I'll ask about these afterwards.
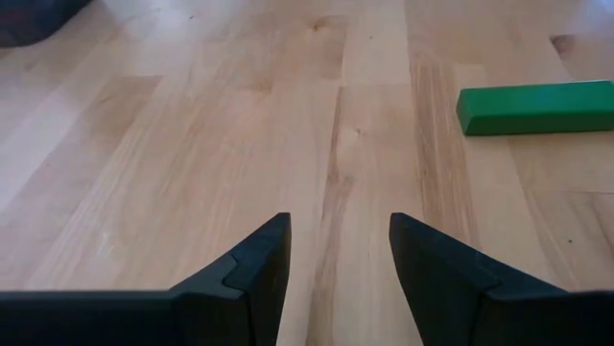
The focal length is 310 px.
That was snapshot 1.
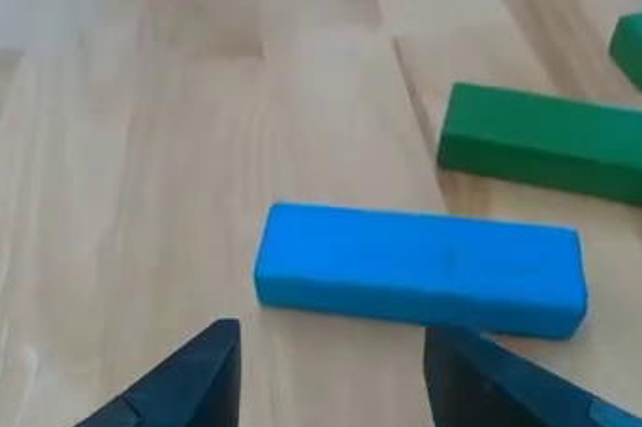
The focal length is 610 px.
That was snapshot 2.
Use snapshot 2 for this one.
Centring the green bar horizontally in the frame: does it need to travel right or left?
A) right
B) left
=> B
